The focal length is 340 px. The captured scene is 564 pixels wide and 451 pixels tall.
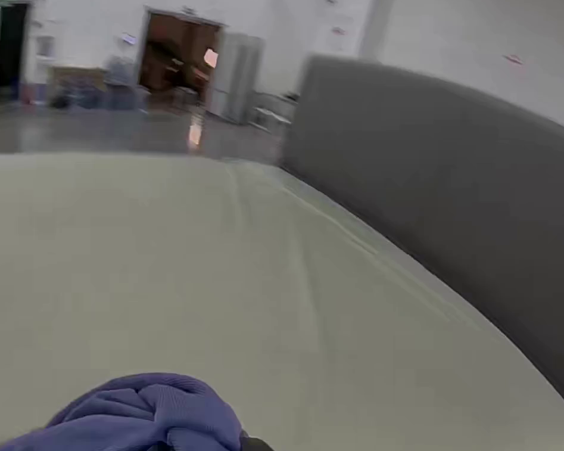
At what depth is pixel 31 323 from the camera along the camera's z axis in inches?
12.96

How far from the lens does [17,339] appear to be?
11.79 inches

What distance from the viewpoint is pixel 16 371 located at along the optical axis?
0.261m

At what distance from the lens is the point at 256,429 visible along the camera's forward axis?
1.046 ft

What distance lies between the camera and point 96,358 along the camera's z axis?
32.5 centimetres

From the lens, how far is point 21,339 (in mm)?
302

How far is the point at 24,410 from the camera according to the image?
0.227 m
